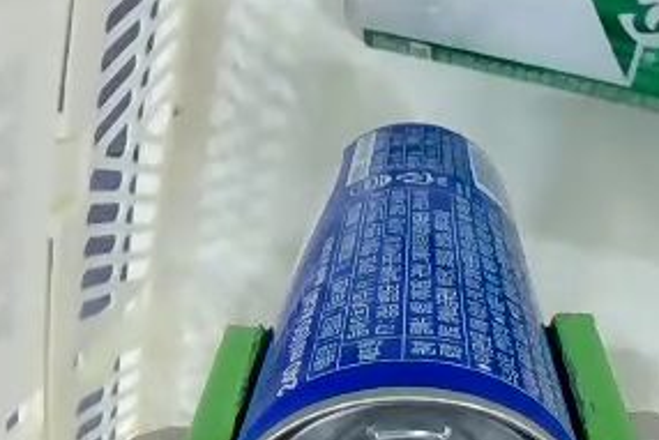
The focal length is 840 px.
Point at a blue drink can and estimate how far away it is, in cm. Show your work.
Pixel: (415, 312)
Endpoints: (254, 385), (561, 385)
Apparent span = 561 - 254 = 307 px
True span ~ 4.4 cm
Distance from the camera = focal length * true span / apparent span = 840 * 4.4 / 307 = 12.0 cm
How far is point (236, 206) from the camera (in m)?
0.308
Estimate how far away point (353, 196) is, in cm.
17.6
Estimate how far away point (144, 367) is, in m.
0.321
